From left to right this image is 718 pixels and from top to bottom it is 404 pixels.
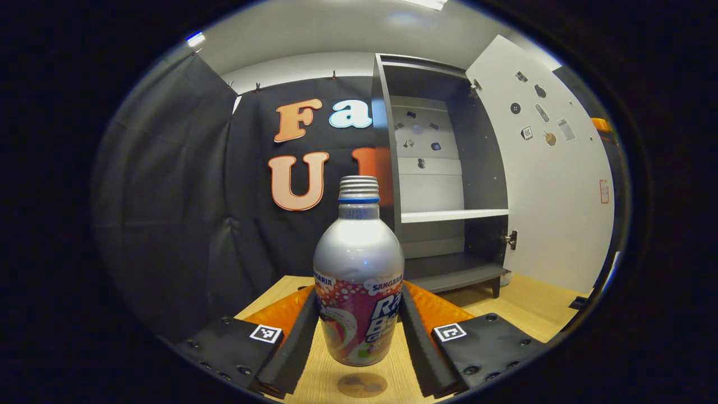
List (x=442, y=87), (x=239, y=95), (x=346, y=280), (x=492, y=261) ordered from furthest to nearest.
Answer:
(x=239, y=95)
(x=442, y=87)
(x=492, y=261)
(x=346, y=280)

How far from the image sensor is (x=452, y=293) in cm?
51.8

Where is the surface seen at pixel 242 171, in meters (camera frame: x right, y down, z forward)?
(-0.599, -0.180, 0.776)

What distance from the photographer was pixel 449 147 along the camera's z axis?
68.0 cm

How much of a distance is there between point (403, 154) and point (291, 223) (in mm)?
603

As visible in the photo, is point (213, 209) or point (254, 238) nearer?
point (213, 209)

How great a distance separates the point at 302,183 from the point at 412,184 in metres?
0.48

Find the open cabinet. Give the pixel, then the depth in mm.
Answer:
[443, 168], 671 mm

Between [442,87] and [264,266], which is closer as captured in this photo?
[442,87]

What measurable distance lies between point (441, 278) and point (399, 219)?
0.24m

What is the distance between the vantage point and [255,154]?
816mm

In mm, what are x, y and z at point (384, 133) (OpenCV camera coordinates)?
(73, -217, 457)

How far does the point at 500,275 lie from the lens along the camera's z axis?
1.168 feet

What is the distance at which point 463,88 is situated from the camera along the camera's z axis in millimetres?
504

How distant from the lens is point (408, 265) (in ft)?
1.82

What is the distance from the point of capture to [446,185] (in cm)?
66.5

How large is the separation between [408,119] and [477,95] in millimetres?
340

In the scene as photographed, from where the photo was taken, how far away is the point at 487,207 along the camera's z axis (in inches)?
19.93

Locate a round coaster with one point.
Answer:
[362,385]
